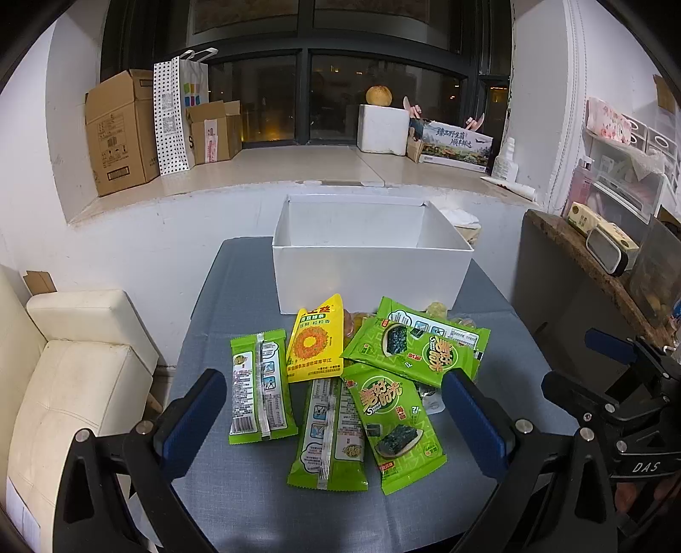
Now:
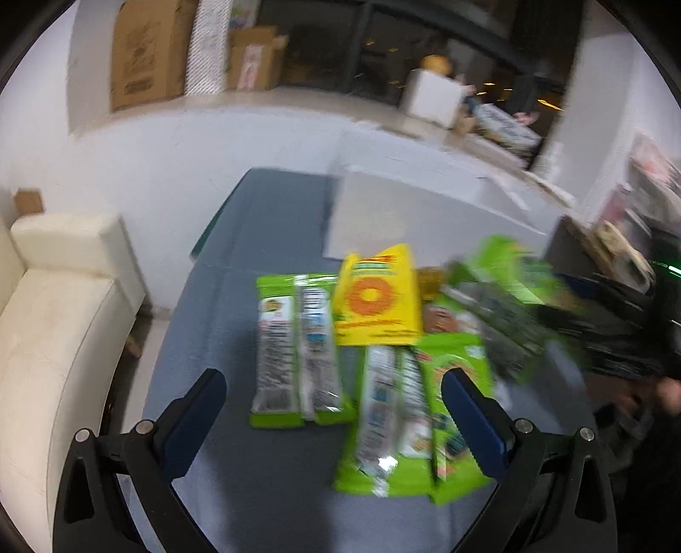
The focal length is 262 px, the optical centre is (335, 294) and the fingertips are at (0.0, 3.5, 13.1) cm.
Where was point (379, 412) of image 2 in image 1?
[319, 428]
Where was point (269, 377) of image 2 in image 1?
[238, 410]
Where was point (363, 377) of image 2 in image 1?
[308, 403]
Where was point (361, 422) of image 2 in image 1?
[305, 436]
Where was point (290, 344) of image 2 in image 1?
[252, 385]
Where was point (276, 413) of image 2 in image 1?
[244, 434]
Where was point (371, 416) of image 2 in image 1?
[313, 431]
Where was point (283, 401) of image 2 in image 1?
[248, 425]
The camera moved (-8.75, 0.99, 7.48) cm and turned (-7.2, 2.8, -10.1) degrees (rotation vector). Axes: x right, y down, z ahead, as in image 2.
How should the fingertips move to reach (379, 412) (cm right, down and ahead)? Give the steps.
Match in image 1: (319, 428)
Lens distortion: too large to triangulate
Depth by eye ≈ 18.7 cm
Right of the camera ≈ 3.4 cm
Down from the camera ≈ 9.2 cm
Offset = (right, down, depth) − fingertips = (3.4, 9.2, 18.7) − (0.0, 3.5, 13.1) = (3.4, 5.7, 5.6) cm
Between the fingers? no
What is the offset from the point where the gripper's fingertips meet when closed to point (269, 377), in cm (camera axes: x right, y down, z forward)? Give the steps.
Match in image 1: (238, 410)
Lens distortion: too large to triangulate
Depth by eye ≈ 19.2 cm
Right of the camera ≈ -5.2 cm
Down from the camera ≈ 6.4 cm
Offset = (right, down, depth) − fingertips = (-5.2, 6.4, 19.2) − (0.0, 3.5, 13.1) = (-5.2, 2.9, 6.1) cm
Between the fingers? no
